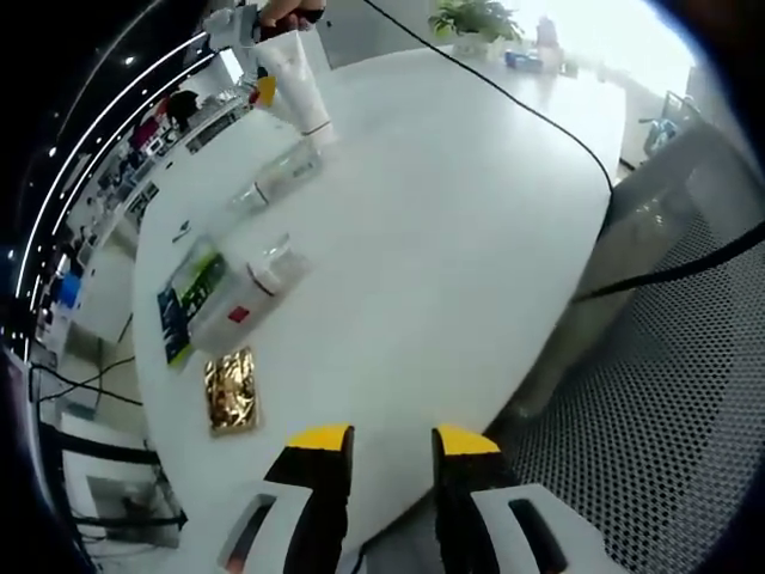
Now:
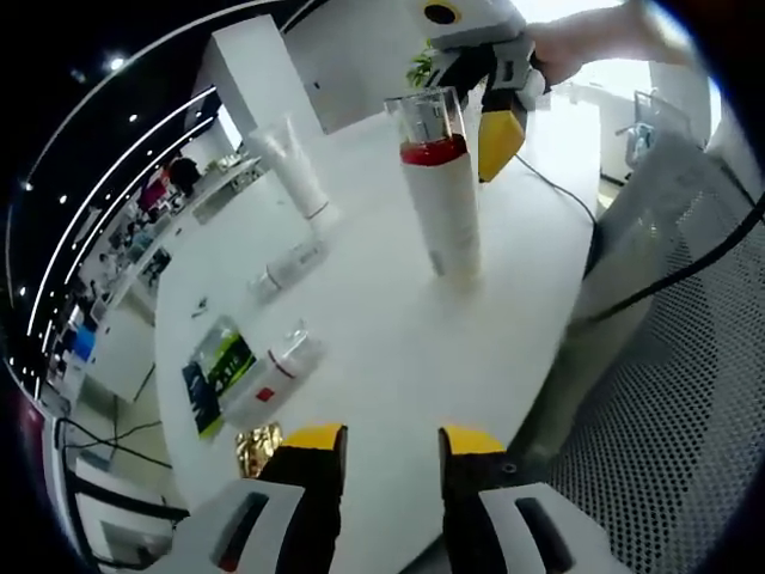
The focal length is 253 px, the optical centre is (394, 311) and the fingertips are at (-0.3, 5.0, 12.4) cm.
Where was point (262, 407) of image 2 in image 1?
[235, 329]
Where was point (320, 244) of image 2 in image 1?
[317, 159]
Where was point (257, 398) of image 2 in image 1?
[230, 319]
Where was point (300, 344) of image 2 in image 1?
[281, 257]
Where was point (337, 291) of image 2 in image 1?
[329, 205]
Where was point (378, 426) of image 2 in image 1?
[360, 357]
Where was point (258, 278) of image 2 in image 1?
[244, 193]
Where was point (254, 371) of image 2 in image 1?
[228, 288]
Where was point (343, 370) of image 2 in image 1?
[325, 287]
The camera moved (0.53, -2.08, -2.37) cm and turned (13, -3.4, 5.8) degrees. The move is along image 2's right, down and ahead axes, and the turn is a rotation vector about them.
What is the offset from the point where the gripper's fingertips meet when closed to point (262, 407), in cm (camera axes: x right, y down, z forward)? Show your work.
In image 1: (235, 329)
Lens distortion: too large to triangulate
Estimated depth ≈ 19.5 cm
Right of the camera ≈ -11.9 cm
Down from the camera ≈ 8.6 cm
From the fingertips = (right, down, depth) − fingertips = (-11.9, 8.6, 19.5) − (-0.3, 5.0, 12.4) = (-11.6, 3.6, 7.1) cm
Between the fingers? no
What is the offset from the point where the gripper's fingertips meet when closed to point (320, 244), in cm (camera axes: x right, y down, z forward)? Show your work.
In image 1: (317, 159)
Lens distortion: too large to triangulate
Estimated depth ≈ 30.2 cm
Right of the camera ≈ -9.3 cm
Down from the camera ≈ -8.5 cm
From the fingertips = (right, down, depth) − fingertips = (-9.3, -8.5, 30.2) − (-0.3, 5.0, 12.4) = (-9.0, -13.5, 17.8) cm
Between the fingers? no
